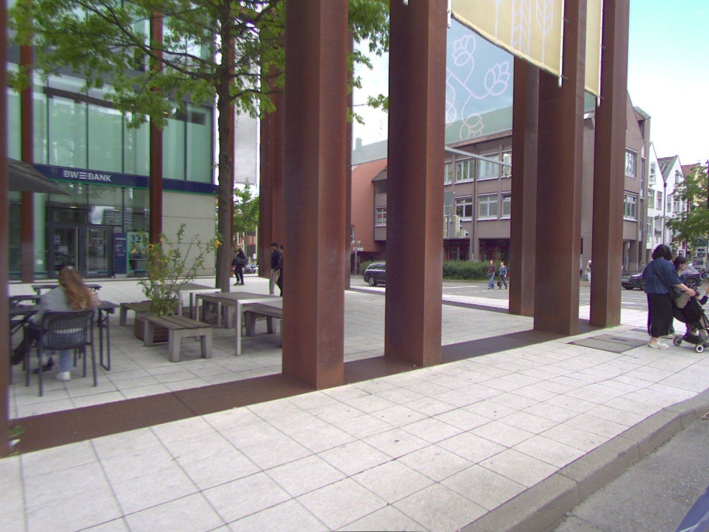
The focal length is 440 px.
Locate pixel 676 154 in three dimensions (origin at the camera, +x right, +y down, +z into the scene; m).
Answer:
(44.59, -14.90, 58.51)

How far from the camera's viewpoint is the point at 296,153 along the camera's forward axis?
16.1 feet

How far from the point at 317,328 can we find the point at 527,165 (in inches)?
253

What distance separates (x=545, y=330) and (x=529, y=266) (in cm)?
281

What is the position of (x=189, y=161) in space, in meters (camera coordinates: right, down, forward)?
(-8.14, -4.97, 22.16)

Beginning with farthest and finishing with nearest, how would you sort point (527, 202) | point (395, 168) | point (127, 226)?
1. point (127, 226)
2. point (527, 202)
3. point (395, 168)

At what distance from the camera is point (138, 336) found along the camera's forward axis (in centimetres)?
761

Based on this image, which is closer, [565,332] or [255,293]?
[255,293]

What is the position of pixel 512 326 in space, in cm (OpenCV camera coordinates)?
(319, 118, 870)

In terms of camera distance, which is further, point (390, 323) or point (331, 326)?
point (331, 326)

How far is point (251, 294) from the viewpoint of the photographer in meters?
7.00

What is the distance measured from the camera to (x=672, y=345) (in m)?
7.01

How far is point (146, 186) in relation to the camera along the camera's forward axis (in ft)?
68.2

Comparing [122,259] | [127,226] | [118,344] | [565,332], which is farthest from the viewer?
[127,226]

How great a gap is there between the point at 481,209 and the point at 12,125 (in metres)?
39.8

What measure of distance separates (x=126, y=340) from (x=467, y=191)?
37543 millimetres

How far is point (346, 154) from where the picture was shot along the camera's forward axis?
4.74 meters

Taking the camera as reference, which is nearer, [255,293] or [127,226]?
[255,293]

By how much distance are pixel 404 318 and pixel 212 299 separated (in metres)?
3.12

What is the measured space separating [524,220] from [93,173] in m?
18.0

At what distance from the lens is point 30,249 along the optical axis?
16844 mm

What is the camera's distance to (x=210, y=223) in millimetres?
22670

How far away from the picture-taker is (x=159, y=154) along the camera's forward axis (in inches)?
763
